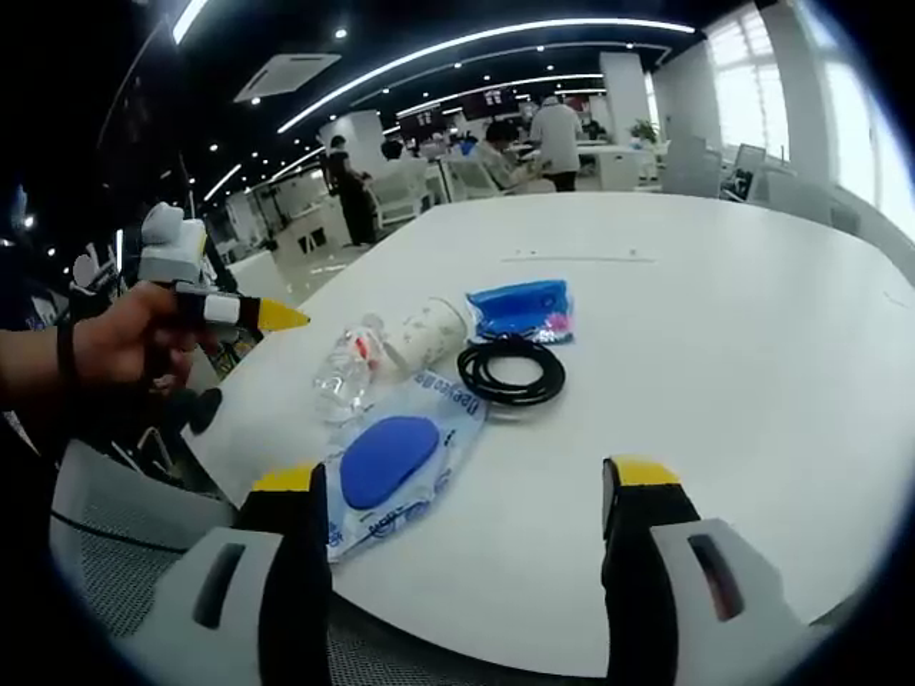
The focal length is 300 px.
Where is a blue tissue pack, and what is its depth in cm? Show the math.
Position in the image: (532, 310)
Endpoints: (475, 318), (571, 310)
Apparent span = √((571 - 475)² + (318 - 310)²) = 96 px
True span ≈ 12.0 cm
Depth = focal length × true span / apparent span = 300 × 12.0 / 96 = 37.5 cm
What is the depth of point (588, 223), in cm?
65.6
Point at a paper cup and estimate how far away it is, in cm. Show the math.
Position in the image: (431, 335)
Endpoints: (396, 365), (458, 312)
Apparent span = √((458 - 396)² + (365 - 312)²) = 82 px
True span ≈ 9.3 cm
Depth = focal length × true span / apparent span = 300 × 9.3 / 82 = 34.0 cm
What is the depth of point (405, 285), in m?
0.575
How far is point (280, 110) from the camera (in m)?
3.181
